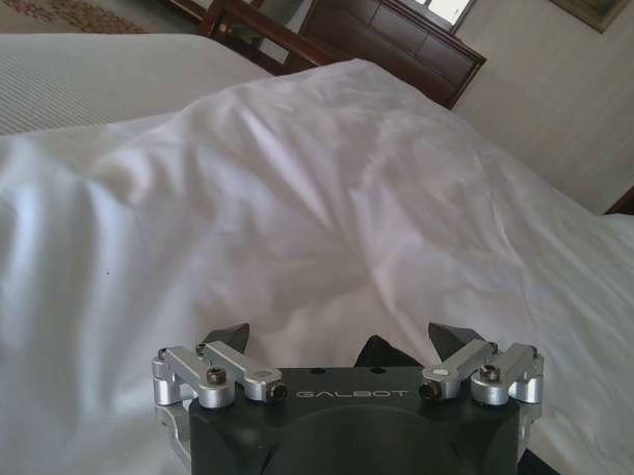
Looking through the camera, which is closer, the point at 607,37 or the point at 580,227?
the point at 580,227

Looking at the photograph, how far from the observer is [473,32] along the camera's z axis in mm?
2935

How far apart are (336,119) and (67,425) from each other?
1.674ft

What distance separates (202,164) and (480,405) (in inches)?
9.49

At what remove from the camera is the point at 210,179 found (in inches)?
11.40

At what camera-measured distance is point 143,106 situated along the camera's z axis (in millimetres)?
725

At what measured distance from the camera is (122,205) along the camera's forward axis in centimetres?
21.3

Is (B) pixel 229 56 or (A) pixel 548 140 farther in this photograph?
(A) pixel 548 140

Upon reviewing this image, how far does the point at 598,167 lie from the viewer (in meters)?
3.13

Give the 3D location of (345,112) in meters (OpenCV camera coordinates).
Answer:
(0.047, -0.206, 0.677)

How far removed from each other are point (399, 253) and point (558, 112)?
3.33 meters

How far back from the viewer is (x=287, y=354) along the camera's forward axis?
21.2 cm

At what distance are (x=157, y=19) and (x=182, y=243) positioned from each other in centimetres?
313.3

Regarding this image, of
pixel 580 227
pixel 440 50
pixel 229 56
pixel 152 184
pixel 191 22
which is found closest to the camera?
pixel 152 184

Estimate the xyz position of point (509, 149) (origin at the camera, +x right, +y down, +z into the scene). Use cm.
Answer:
(151.8, -69.5, 321.2)

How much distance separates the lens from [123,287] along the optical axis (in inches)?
7.51

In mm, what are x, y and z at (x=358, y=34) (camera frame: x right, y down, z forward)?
(272, -1339, 2700)

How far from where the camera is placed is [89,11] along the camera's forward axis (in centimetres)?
227.0

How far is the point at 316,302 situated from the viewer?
0.836ft

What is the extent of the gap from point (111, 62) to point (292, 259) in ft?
2.46

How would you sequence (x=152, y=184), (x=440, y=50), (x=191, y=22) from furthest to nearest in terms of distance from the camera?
(x=191, y=22) > (x=440, y=50) > (x=152, y=184)

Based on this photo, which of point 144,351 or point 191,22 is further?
point 191,22
